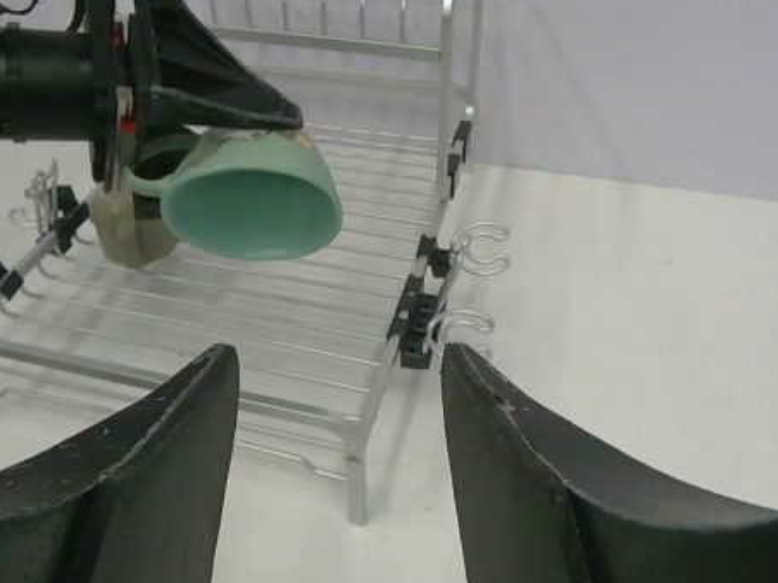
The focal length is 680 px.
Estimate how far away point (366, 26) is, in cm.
66.0
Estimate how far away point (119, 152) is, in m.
0.338
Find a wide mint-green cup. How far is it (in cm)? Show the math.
Position in the image: (254, 197)
Opposite edges: (134, 192), (336, 197)
Span in pixels = √((336 - 134)² + (197 - 192)²) = 202 px
Physical span ≈ 10.6 cm
Distance = focal length · physical span / span in pixels = 680 · 10.6 / 202 = 35.7 cm
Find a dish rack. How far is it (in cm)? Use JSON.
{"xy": [62, 326], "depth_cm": 55.5}
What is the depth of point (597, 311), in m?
0.553
